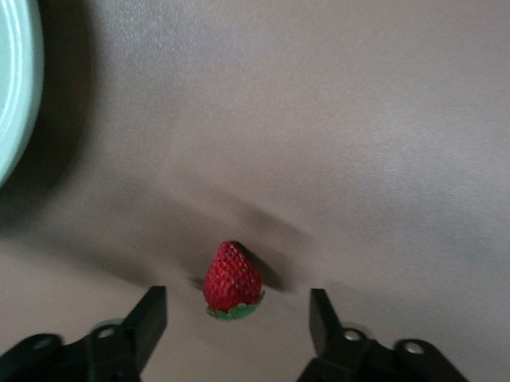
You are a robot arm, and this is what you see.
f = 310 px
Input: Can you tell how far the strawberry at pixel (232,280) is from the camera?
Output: approx. 14.9cm
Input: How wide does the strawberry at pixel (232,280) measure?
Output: approx. 3.0cm
